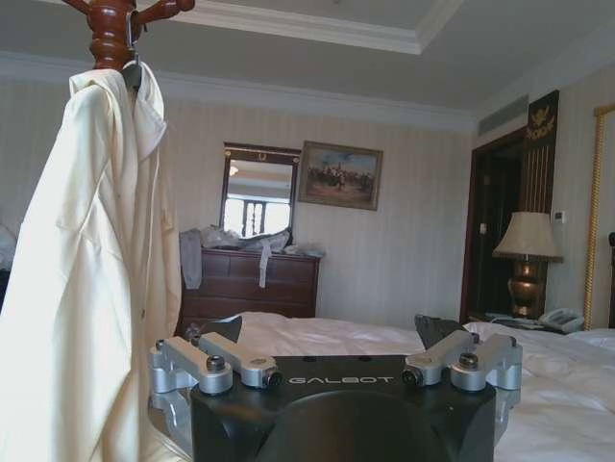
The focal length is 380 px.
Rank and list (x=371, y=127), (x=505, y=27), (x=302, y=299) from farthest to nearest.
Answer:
(x=371, y=127), (x=302, y=299), (x=505, y=27)

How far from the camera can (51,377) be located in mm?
450

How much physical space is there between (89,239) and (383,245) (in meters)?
3.545

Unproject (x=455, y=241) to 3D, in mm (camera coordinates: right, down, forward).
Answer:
(1523, 59, 3950)

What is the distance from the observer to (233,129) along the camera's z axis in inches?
146.66

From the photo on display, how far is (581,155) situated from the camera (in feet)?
8.288

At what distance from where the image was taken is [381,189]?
3.880 m

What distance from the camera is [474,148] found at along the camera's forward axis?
12.966ft

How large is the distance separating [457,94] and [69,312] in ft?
12.669

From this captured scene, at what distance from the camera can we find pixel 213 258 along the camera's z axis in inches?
126.01

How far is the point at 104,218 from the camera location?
500mm

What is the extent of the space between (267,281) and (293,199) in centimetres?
93.0

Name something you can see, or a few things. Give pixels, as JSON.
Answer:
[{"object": "slim black hanger", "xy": [133, 72]}]

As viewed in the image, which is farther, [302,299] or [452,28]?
[302,299]

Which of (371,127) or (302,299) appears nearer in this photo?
(302,299)

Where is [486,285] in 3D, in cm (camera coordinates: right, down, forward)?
(175.7, 49.5, 373.5)

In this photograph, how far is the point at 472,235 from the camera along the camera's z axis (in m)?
3.856

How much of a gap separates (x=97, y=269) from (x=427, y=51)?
301.7 centimetres
